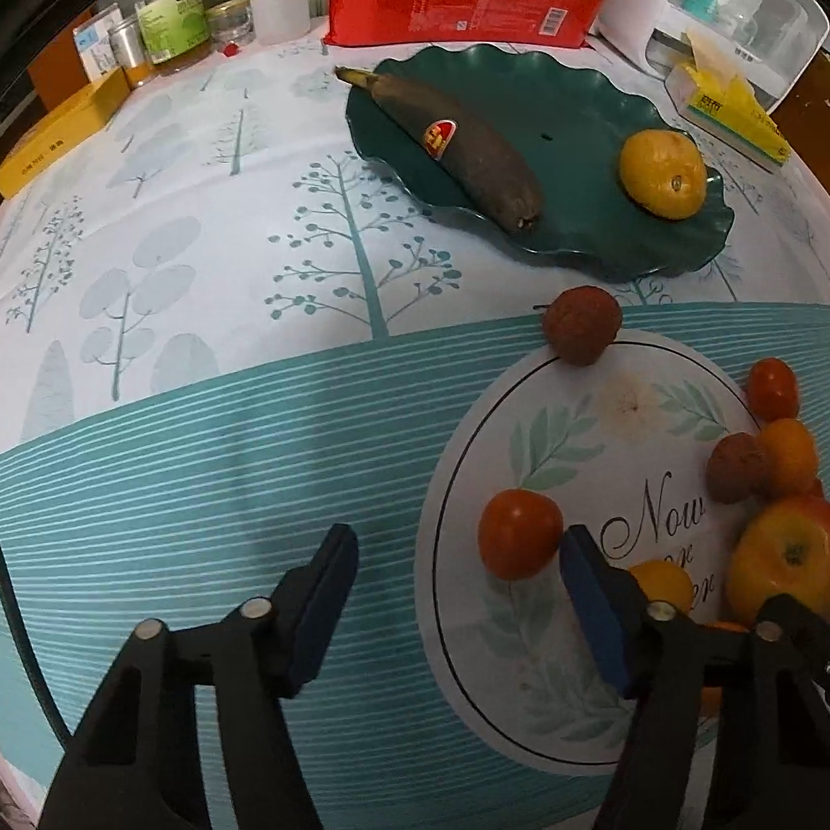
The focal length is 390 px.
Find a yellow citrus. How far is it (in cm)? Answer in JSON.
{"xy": [663, 172], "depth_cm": 14.9}
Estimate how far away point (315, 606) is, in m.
0.078
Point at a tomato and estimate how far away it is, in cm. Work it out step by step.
Position in the image: (520, 533)
Edges: (503, 580), (532, 491)
Span in pixels = sqrt((532 - 503)**2 + (580 - 491)**2) = 94 px
Actual span ~ 3.0 cm
Depth = focal length * actual span / span in pixels = 390 * 3.0 / 94 = 12.4 cm
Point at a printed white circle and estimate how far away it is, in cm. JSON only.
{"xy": [583, 447], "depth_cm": 14.9}
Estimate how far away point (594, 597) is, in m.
0.086
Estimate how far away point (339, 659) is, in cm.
11.9
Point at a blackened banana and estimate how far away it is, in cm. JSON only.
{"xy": [456, 147], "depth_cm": 14.4}
